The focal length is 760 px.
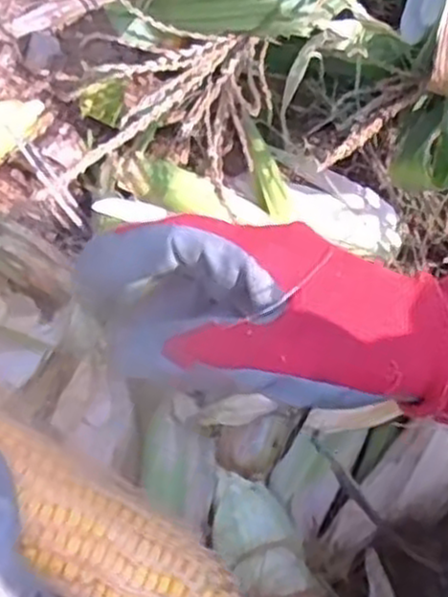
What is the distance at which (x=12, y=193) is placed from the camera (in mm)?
905

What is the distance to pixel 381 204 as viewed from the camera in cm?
82.0

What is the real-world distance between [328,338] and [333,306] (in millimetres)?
12

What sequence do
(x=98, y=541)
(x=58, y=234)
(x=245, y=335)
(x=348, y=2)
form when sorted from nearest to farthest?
(x=245, y=335)
(x=98, y=541)
(x=348, y=2)
(x=58, y=234)

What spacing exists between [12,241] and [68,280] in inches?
2.83

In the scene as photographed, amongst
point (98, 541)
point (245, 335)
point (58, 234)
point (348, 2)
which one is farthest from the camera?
point (58, 234)

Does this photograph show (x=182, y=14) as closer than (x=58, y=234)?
Yes

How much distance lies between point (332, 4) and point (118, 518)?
0.613 meters

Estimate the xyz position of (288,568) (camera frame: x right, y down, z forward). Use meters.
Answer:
(0.054, 0.218, 0.638)

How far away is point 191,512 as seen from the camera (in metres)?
0.678

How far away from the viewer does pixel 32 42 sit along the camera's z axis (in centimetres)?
99.7

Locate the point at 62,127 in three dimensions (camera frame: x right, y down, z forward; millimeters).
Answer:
(-205, -219, 976)

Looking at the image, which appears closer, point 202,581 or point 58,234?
point 202,581

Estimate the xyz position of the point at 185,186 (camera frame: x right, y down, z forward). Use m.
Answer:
(-0.043, -0.127, 0.849)

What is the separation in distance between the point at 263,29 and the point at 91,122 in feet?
0.965

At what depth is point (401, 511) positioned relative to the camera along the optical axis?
660 millimetres

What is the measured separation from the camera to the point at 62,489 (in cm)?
30.5

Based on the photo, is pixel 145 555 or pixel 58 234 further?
pixel 58 234

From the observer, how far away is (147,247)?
0.307 meters

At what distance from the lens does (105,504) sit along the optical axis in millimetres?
310

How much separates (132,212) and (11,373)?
223 mm

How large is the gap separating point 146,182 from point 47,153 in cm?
14.2

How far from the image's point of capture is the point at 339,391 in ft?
0.910
